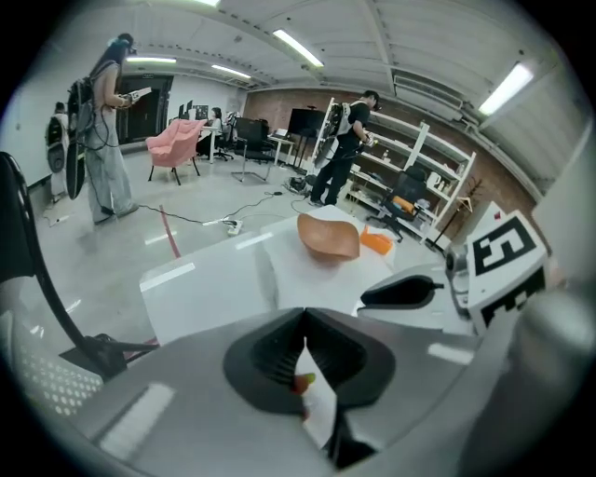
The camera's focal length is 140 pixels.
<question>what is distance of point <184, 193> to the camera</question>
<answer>About 131 cm.</answer>
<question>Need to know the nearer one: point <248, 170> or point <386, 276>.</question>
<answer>Point <386, 276>.</answer>
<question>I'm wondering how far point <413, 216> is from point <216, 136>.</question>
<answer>About 409 cm.</answer>
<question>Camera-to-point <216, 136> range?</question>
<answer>About 243 cm.</answer>
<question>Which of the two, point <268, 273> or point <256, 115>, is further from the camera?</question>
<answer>Point <256, 115>.</answer>
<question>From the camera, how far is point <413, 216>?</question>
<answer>About 173 cm.</answer>
